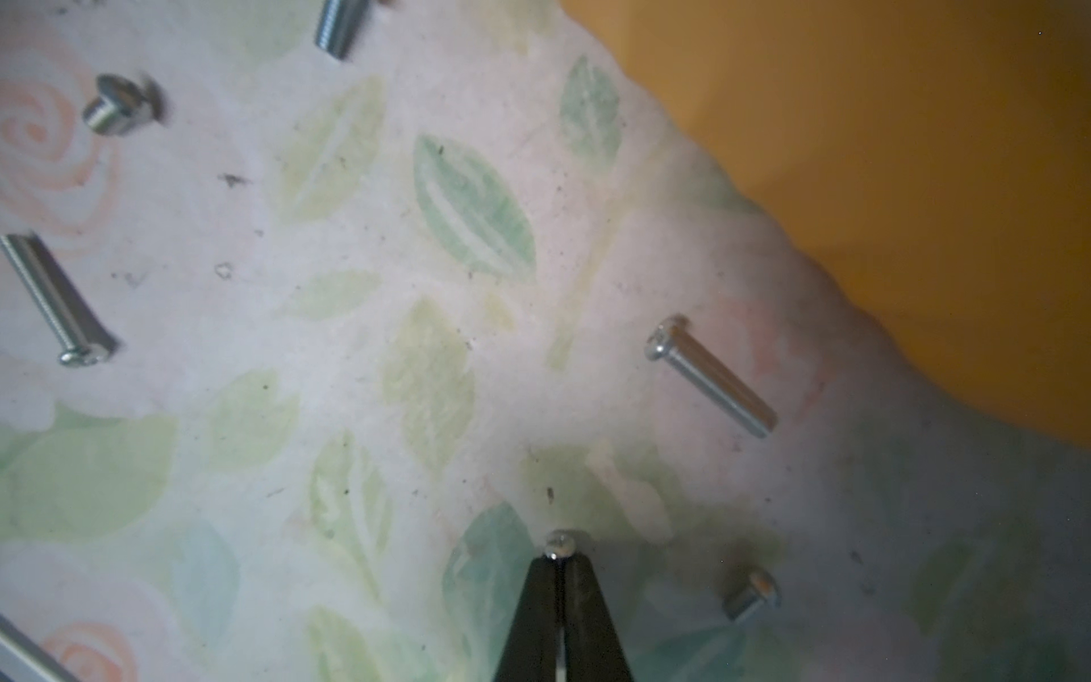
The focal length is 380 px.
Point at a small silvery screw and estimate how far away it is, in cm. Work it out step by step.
Position in the image: (123, 107)
Edge pixels: (109, 135), (131, 81)
Span in the image = √((131 − 109)² + (135 − 81)²) = 58 px
Actual span ≈ 1.3 cm
Depth = focal length × actual span / span in the image = 380 × 1.3 / 58 = 8.5 cm
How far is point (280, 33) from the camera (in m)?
0.087
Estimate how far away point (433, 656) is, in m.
0.102
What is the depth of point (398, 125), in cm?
8.8
